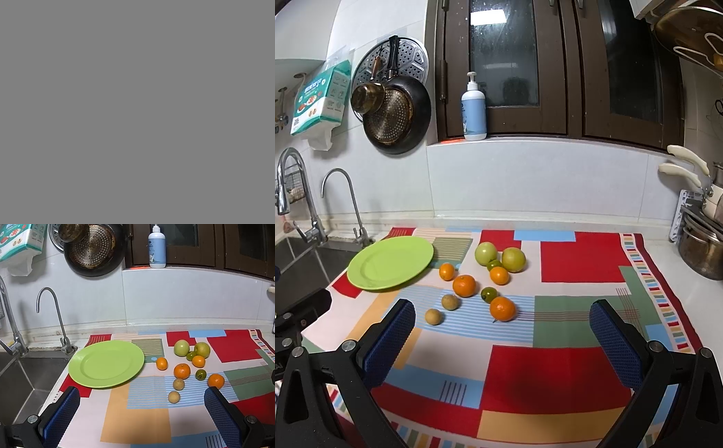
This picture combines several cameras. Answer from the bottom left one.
point-to-point distance the pump bottle at x=157, y=245–the surface at x=21, y=402: 85.9 cm
the wall at x=91, y=296 z distance from camera: 53.4 cm
camera-to-green plate at x=106, y=363 distance: 42.5 cm
the surface at x=237, y=233 to the surface at x=254, y=275 straight line: 20.8 cm
